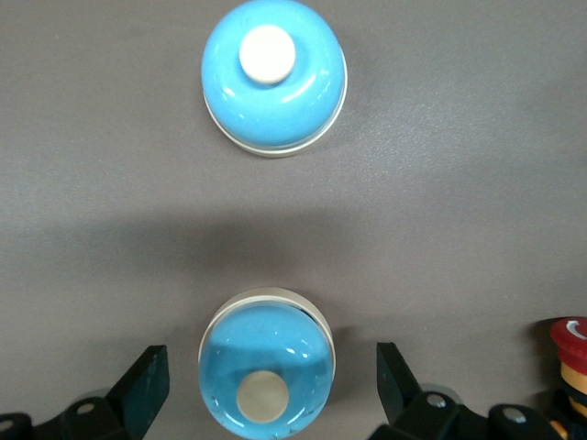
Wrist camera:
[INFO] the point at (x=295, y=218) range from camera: 16.9cm.
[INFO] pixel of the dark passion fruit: No dark passion fruit in this image.
